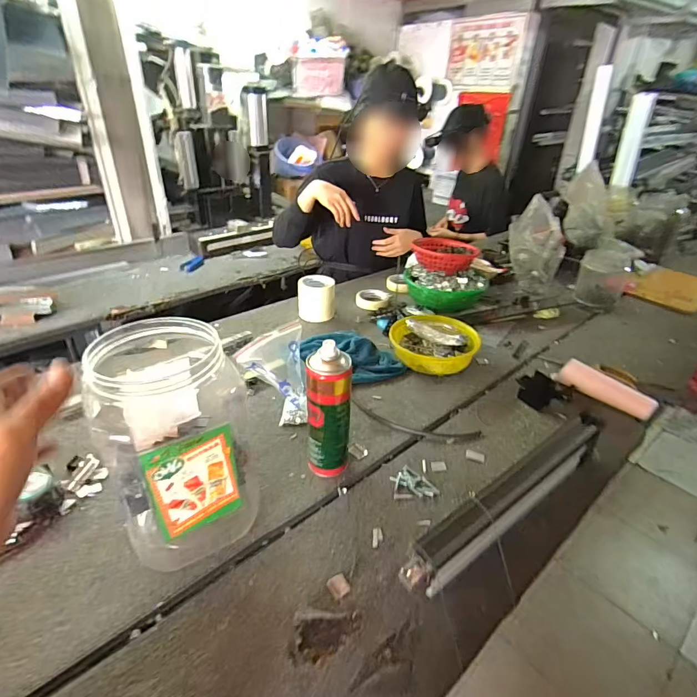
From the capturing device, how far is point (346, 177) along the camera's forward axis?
1.495 metres

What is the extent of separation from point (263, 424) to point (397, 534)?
0.320 m

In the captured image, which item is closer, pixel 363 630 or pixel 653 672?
pixel 363 630

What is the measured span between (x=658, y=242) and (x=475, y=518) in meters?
1.841

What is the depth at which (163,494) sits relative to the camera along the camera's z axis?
455 mm

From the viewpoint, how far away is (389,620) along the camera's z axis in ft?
1.621

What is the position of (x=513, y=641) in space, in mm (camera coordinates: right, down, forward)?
(588, 1042, 1488)

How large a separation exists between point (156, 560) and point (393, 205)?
1378 millimetres

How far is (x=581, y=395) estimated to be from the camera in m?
0.874

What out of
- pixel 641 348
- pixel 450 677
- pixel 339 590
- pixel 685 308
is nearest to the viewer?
pixel 450 677

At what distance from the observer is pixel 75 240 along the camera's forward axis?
1741mm

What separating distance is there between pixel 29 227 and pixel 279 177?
133.4 centimetres

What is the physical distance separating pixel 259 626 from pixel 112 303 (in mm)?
1352

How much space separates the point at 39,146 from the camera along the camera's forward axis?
1.544 metres

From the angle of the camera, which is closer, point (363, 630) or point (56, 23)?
point (363, 630)

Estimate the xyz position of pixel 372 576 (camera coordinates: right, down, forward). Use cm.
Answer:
(3.0, 29.3, 53.7)

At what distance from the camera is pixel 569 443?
0.638m

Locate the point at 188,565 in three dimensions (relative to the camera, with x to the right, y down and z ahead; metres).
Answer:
(-0.203, 0.274, 0.529)

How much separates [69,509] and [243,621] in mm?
316

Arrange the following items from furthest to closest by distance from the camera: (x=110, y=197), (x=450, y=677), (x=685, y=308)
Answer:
(x=110, y=197) > (x=685, y=308) > (x=450, y=677)

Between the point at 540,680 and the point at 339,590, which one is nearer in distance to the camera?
the point at 339,590

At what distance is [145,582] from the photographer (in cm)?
51.4

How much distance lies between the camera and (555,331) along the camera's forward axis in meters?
1.174
